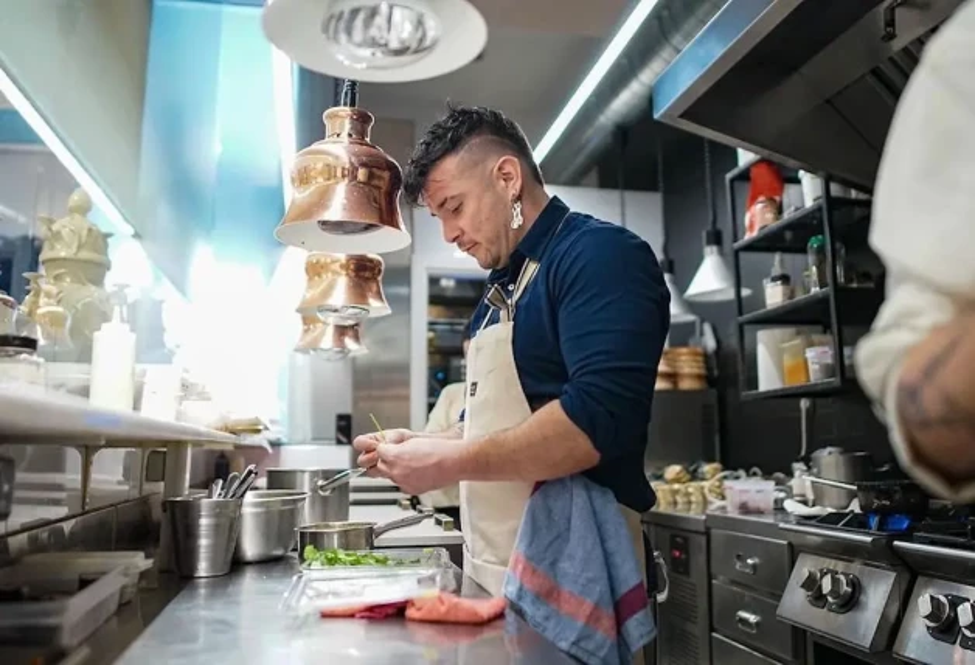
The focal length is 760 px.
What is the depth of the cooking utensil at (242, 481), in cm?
174.2
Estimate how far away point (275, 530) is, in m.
1.670
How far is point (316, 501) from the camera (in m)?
2.088
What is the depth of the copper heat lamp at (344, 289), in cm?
231.1
